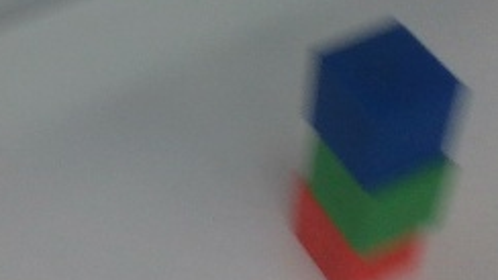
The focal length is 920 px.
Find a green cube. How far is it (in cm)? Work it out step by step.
Pixel: (378, 215)
Opposite edges: (313, 190), (439, 212)
Apparent size = √((439 − 313)² + (212 − 190)²) = 128 px
Actual size ≈ 6.4 cm
Depth = focal length × actual size / apparent size = 920 × 6.4 / 128 = 46.0 cm
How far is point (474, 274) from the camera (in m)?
0.51
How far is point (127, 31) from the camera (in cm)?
66.0
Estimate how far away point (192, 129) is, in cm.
59.2
